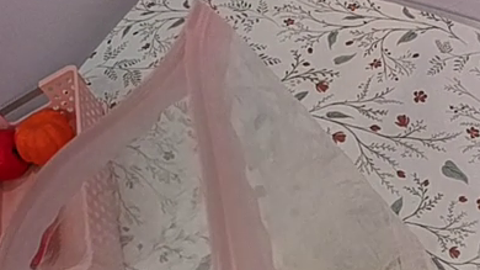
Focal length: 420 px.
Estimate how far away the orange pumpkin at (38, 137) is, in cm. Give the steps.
Physical size ~ 8.2 cm
Edges: (19, 155), (63, 115)
Apparent size = sqrt((63 - 19)**2 + (155 - 115)**2) = 59 px
Depth = focal length * physical size / apparent size = 420 * 8.2 / 59 = 58.4 cm
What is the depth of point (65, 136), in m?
0.551
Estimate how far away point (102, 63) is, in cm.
65.1
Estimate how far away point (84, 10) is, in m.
0.699
